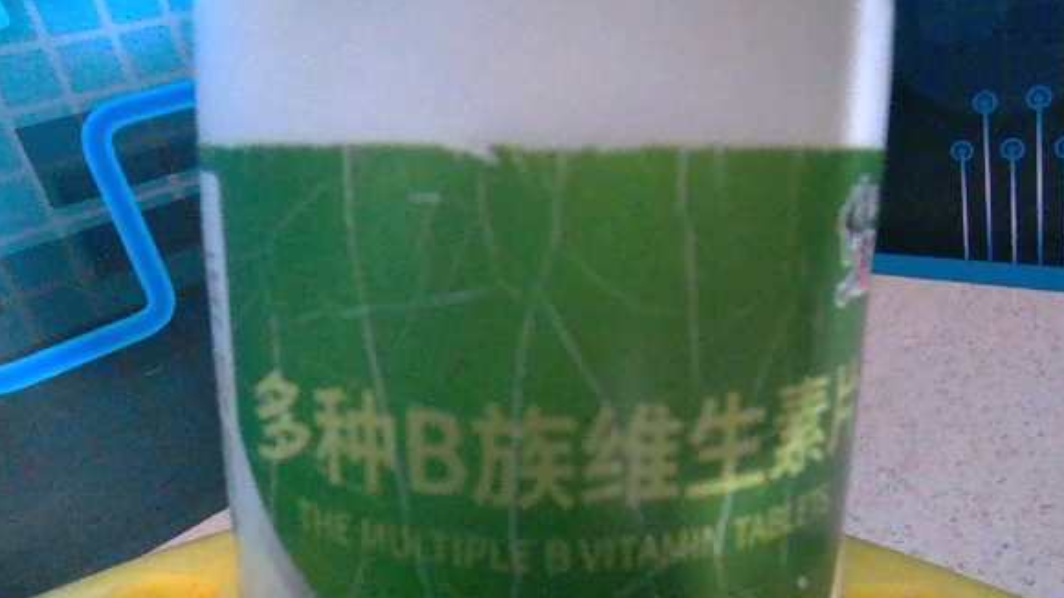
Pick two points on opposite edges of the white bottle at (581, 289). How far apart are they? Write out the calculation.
True span: about 4.8 cm
Edge pixels: (210, 289), (866, 289)
Apparent span = 866 - 210 = 656 px
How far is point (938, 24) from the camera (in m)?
0.562
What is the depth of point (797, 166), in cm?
4.6
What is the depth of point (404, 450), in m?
0.047
